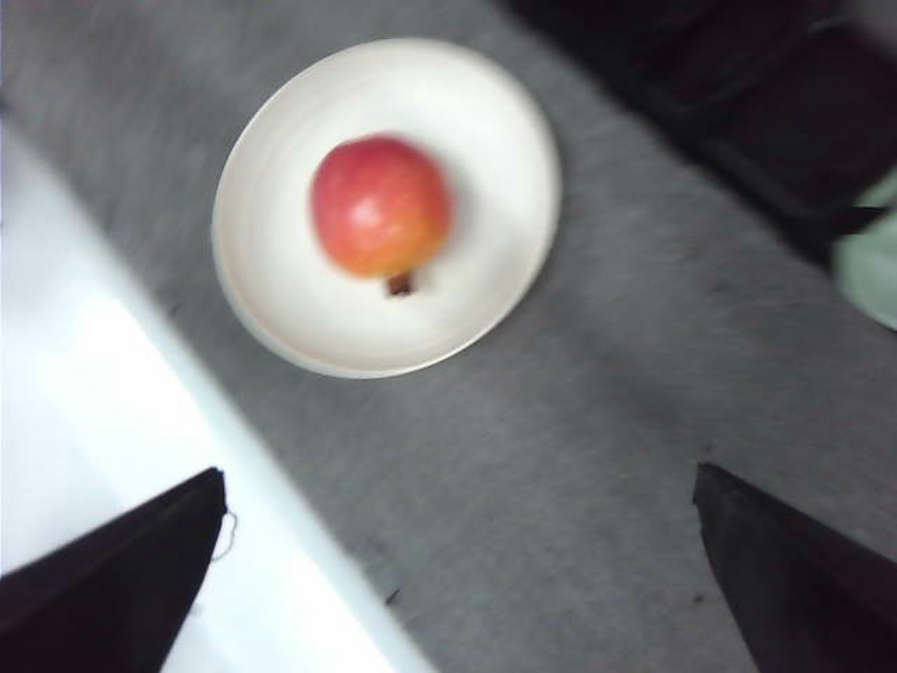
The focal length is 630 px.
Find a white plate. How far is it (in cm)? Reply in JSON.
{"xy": [437, 94], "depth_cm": 39.5}
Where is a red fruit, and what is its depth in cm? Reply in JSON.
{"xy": [381, 202], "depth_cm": 31.8}
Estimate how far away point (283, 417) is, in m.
0.380
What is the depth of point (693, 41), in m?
0.379
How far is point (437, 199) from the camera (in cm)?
33.2
